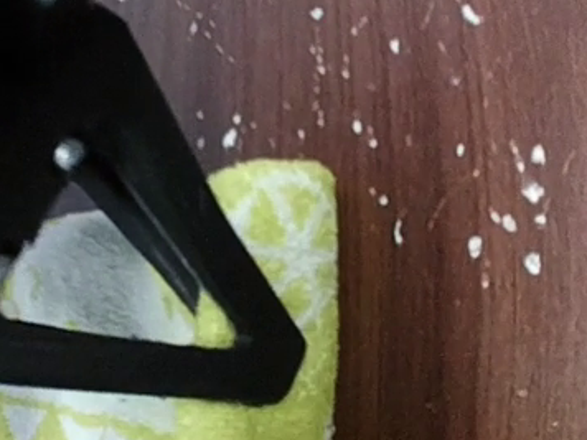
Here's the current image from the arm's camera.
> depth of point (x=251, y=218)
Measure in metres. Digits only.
0.114
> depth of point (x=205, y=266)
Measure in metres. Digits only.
0.098
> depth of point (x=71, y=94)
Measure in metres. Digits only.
0.079
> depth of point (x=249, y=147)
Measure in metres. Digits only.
0.155
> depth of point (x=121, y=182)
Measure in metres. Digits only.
0.100
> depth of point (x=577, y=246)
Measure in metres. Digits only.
0.102
